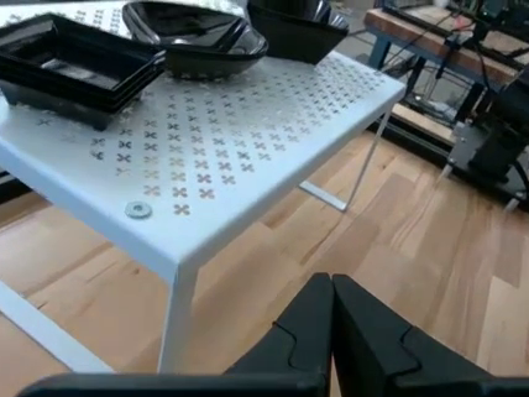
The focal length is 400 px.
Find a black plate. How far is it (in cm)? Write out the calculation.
Pixel: (213, 45)
Edges: (133, 34), (266, 52)
Apparent size = sqrt((266 - 133)**2 + (52 - 34)**2) = 134 px
Actual size ~ 8.0 cm
Depth = focal length * actual size / apparent size = 400 * 8.0 / 134 = 23.9 cm
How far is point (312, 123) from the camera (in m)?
0.255
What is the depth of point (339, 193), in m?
0.491
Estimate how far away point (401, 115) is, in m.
0.705
